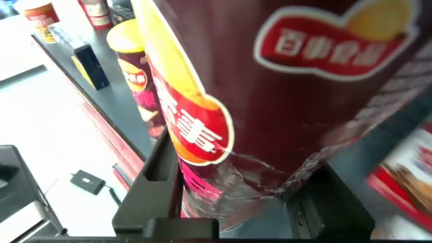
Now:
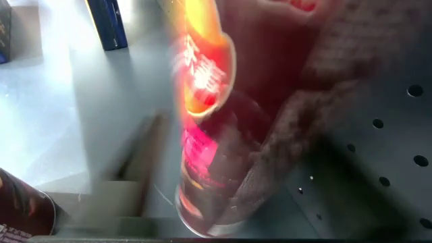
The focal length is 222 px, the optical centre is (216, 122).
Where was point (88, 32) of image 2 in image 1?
hidden
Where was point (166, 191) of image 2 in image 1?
hidden
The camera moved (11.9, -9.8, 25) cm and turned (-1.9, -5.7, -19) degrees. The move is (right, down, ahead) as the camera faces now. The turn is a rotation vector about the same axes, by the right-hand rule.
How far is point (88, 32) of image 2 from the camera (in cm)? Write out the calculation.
Match in image 1: hidden, so can't triangulate
Estimated depth ≈ 36.8 cm
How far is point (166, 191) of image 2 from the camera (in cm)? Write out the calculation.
Match in image 1: hidden, so can't triangulate
Estimated depth ≈ 21.1 cm
